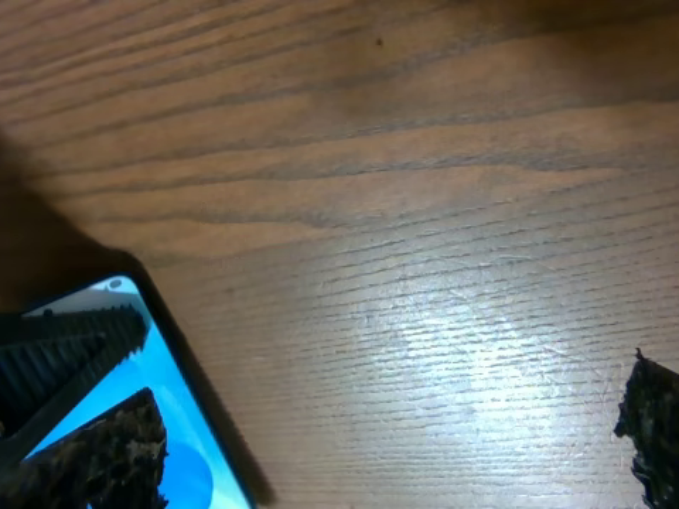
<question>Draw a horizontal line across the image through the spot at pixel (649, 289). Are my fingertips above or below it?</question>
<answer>The fingertips appear below the spot at pixel (649, 289) in the image.</answer>
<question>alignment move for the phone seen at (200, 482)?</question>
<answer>0.091 metres to the left and 0.135 metres down, then it's aligned.</answer>
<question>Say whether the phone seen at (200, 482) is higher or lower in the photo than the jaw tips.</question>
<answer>The phone seen at (200, 482) is lower in the photo.</answer>
